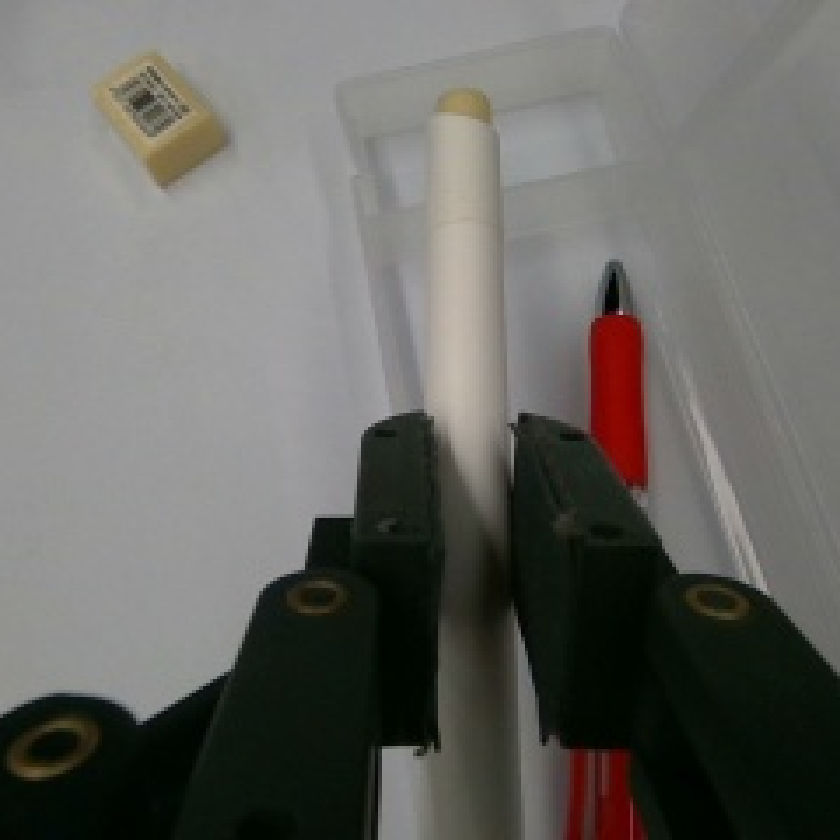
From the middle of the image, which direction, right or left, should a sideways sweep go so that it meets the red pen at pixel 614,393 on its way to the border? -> right
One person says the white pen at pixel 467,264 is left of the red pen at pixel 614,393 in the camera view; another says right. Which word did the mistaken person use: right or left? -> right
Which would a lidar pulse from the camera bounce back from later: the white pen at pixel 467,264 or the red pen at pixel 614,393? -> the red pen
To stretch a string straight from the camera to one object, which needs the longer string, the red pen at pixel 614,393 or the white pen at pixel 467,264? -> the red pen
